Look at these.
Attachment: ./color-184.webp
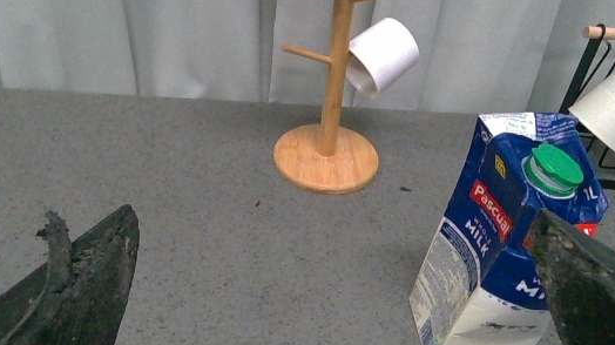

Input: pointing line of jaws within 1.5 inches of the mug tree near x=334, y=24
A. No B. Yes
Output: A
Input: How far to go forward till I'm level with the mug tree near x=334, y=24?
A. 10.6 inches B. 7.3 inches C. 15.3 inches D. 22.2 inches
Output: C
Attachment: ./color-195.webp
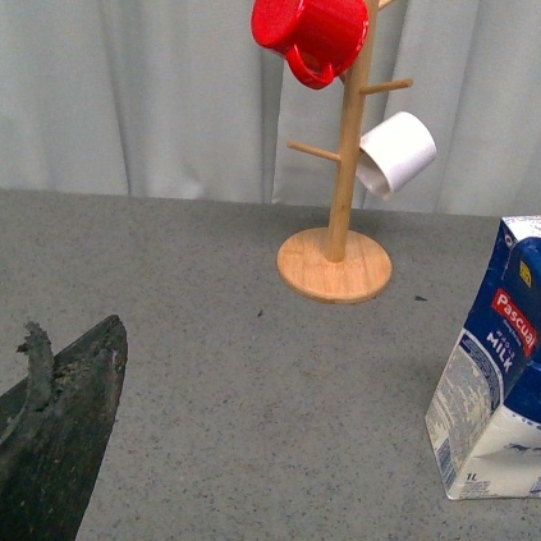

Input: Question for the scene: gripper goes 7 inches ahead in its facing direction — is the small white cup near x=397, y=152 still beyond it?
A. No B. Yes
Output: B
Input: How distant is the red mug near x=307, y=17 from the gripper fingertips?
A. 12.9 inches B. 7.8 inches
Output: A
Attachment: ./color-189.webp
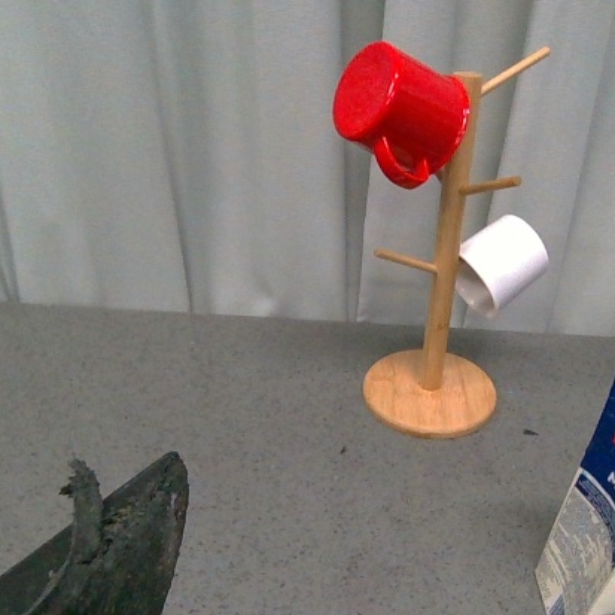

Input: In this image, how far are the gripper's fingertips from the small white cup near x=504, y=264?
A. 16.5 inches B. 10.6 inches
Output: A
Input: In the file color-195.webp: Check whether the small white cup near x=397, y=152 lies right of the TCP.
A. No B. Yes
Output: B
